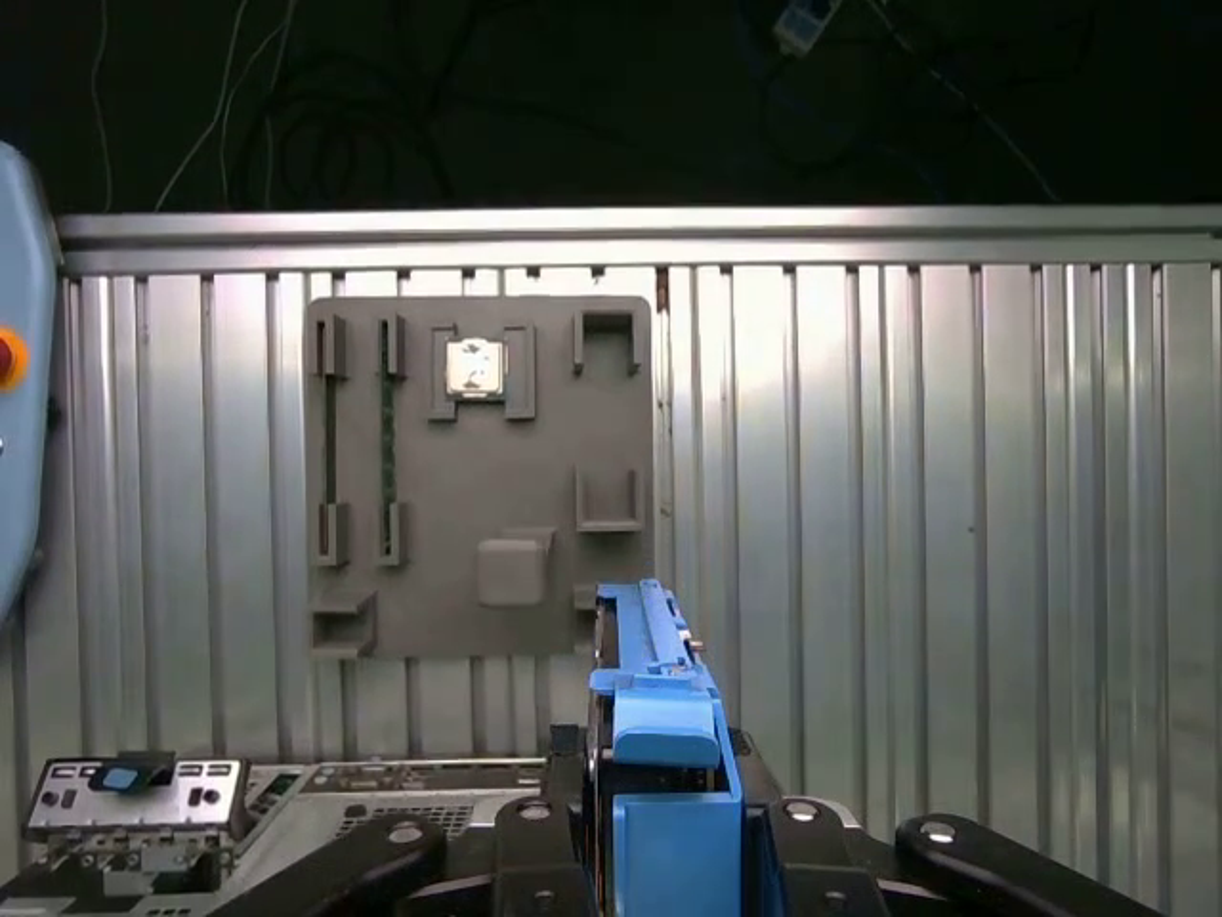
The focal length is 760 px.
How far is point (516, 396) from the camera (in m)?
0.45
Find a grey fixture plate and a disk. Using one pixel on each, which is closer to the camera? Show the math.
Grey fixture plate: at (485, 470), depth ≈ 45.7 cm
Disk: at (650, 696), depth ≈ 13.4 cm
Depths: 13.4 < 45.7
Closer to the camera: disk
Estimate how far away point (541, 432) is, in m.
0.46
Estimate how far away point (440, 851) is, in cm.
10.3
